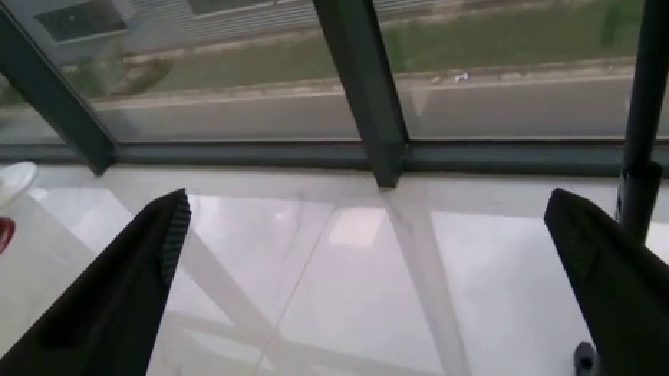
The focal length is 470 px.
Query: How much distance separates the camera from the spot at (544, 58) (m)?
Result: Approximately 1.328 m.
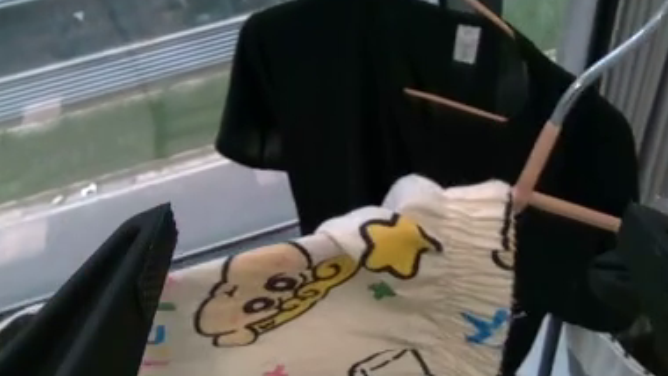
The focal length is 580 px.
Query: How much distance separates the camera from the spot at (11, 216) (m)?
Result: Approximately 1.573 m.
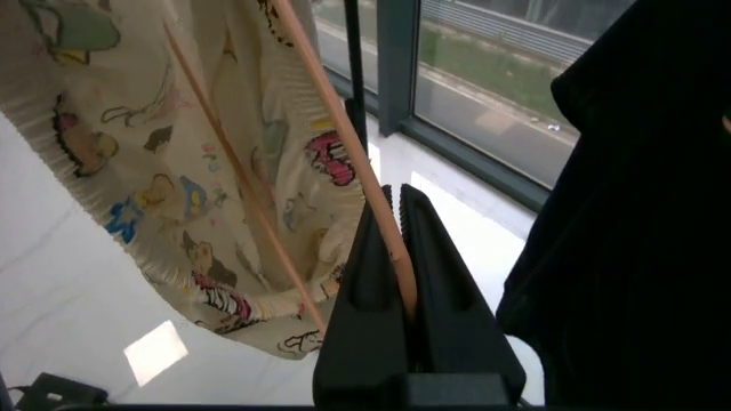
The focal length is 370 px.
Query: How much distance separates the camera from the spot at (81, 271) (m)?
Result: Approximately 1.213 m.
